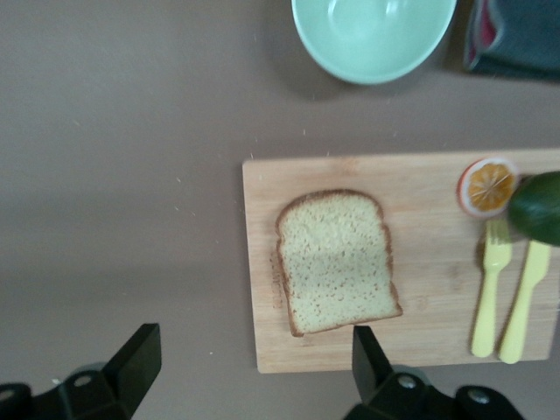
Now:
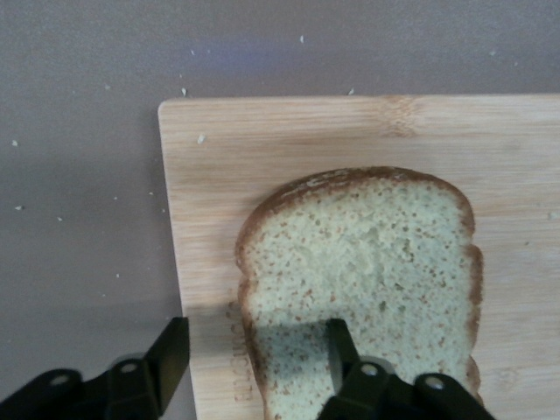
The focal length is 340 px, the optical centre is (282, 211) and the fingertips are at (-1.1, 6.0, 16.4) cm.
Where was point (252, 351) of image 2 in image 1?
[282, 274]
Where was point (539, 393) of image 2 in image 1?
[441, 312]
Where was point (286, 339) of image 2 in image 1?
[298, 268]
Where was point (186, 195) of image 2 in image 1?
[253, 202]
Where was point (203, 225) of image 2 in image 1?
[260, 216]
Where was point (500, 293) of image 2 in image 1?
[410, 252]
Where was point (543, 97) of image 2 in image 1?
[416, 156]
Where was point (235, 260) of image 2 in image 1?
[275, 230]
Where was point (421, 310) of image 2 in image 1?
[362, 256]
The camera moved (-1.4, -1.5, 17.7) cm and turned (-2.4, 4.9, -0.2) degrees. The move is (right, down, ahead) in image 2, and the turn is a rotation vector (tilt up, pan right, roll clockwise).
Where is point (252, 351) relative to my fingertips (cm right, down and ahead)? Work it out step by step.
In image 1: (282, 274)
Lens distortion: small
Without the rotation = (282, 274) rotated by (2.4, -4.9, 0.2) degrees = (253, 260)
Disparity in y = 260 - 351 = -91 px
Pixels from centre = 260 - 211 = 49 px
Depth = (focal length · move down - pixels from centre · move ahead) / disparity = (340 · (-1.5) - 49 · 17.7) / (-91) = (-510 - 867.3) / (-91) = -1377.3 / (-91) = 15.1 cm
Right of the camera = (x - centre x) · depth / focal length = (252 - 282) · 15.1 / 340 = -1.3 cm
Down from the camera = (y - centre y) · depth / focal length = (351 - 211) · 15.1 / 340 = 6.2 cm
Offset = (right, down, depth) - fingertips = (-1.3, 6.2, 15.1) - (-1.1, 6.0, 16.4) = (-0.2, 0.2, -1.3) cm
Between the fingers? yes
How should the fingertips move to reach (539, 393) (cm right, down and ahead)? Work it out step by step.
In image 1: (441, 312)
Lens distortion: small
Without the rotation = (441, 312) rotated by (2.4, -4.9, 0.2) degrees = (405, 294)
Disparity in x = 405 - 539 = -134 px
Pixels from centre = 405 - 282 = 123 px
Depth = (focal length · move right - pixels from centre · move ahead) / disparity = (340 · (-1.4) - 123 · 17.7) / (-134) = (-476 - 2177.1) / (-134) = -2653.1 / (-134) = 19.8 cm
Right of the camera ≈ 15.1 cm
Down from the camera ≈ 10.7 cm
Offset = (right, down, depth) - fingertips = (15.1, 10.7, 19.8) - (-1.1, 6.0, 16.4) = (16.2, 4.7, 3.4) cm
Between the fingers? no
